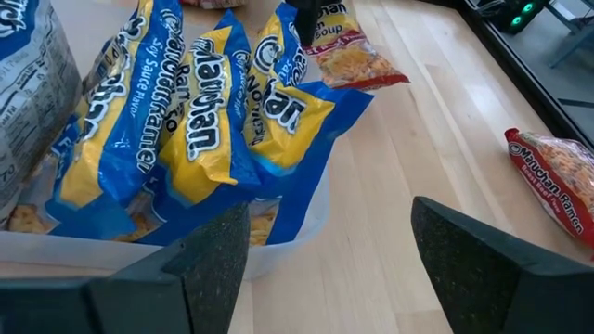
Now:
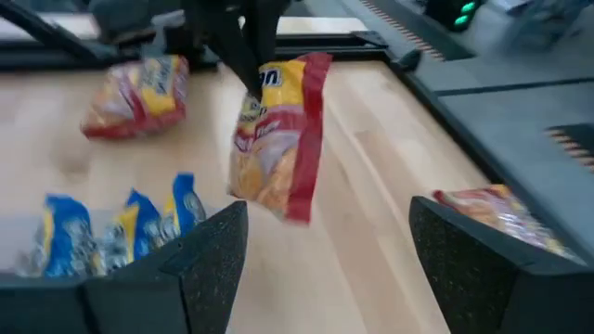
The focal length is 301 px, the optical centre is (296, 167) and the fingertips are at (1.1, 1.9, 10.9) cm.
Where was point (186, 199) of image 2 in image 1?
[290, 25]
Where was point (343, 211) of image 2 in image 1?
[411, 129]
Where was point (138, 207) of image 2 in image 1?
[230, 30]
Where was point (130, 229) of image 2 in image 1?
[220, 48]
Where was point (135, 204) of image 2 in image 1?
[228, 27]
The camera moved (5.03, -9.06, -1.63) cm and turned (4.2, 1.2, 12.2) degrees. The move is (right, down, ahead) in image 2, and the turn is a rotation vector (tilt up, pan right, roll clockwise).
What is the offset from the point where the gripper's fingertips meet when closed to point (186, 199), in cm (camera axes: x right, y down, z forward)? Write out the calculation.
Same point in image 1: (290, 25)
Lens distortion: small
With the camera's turn undone = (290, 25) rotated by (-4.2, -1.2, -12.2) degrees = (257, 56)
Parallax in y = 56 - 199 = -143 px
Pixels from centre = 56 - 167 = -111 px
Depth = (focal length * move down - pixels from centre * move ahead) / parallax = (301 * (-9.06) - (-111) * (-1.63)) / (-143) = (-2727.06 - 180.93) / (-143) = -2907.99 / (-143) = 20.3 cm
Right of the camera = (x - centre x) * depth / focal length = (186 - 296) * 20.3 / 301 = -7.4 cm
Down from the camera = (y - centre y) * depth / focal length = (199 - 167) * 20.3 / 301 = 2.2 cm
From the fingertips = (right, down, depth) - fingertips = (-7.4, 2.2, 20.3) - (1.1, 1.9, 10.9) = (-8.5, 0.3, 9.4) cm
Between the fingers? no
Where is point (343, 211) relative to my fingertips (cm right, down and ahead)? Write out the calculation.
Same point in image 1: (411, 129)
Lens distortion: small
With the camera's turn undone = (411, 129) rotated by (-4.2, -1.2, -12.2) degrees = (395, 129)
Parallax in y = 129 - 211 = -82 px
Pixels from centre = 129 - 167 = -38 px
Depth = (focal length * move down - pixels from centre * move ahead) / parallax = (301 * (-9.06) - (-38) * (-1.63)) / (-82) = (-2727.06 - 61.94) / (-82) = -2789 / (-82) = 34.0 cm
Right of the camera ≈ 5.4 cm
Down from the camera ≈ 5.1 cm
From the fingertips = (right, down, depth) - fingertips = (5.4, 5.1, 34.0) - (1.1, 1.9, 10.9) = (4.3, 3.2, 23.1) cm
Between the fingers? no
